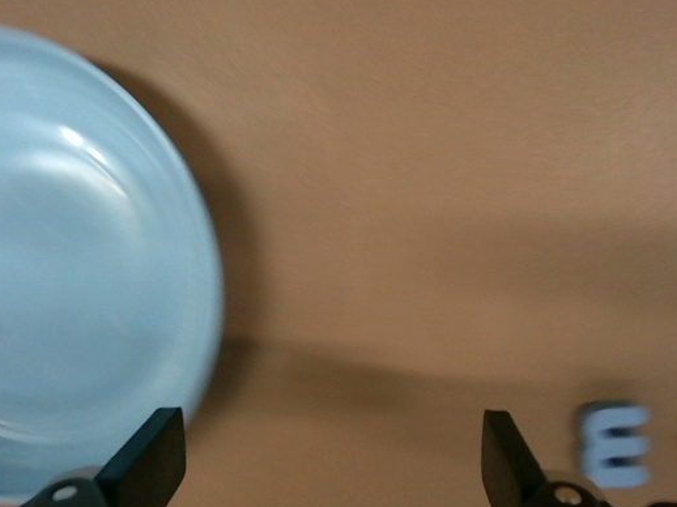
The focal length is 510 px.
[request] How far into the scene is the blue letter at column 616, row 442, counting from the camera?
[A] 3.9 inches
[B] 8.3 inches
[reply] [B]
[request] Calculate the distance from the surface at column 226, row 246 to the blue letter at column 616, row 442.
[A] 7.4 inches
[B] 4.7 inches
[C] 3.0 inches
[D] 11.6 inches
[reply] [A]
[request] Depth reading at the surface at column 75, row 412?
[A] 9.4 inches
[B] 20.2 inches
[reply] [A]
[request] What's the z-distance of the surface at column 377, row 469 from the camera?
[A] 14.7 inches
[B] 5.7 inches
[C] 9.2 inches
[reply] [C]
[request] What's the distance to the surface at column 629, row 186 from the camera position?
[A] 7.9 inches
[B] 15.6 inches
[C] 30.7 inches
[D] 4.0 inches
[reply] [A]
